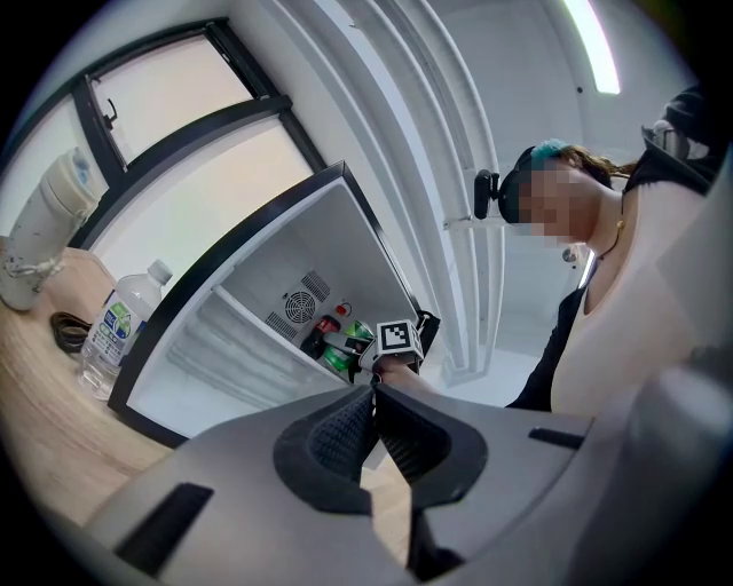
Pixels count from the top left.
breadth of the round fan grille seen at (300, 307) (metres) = 0.081
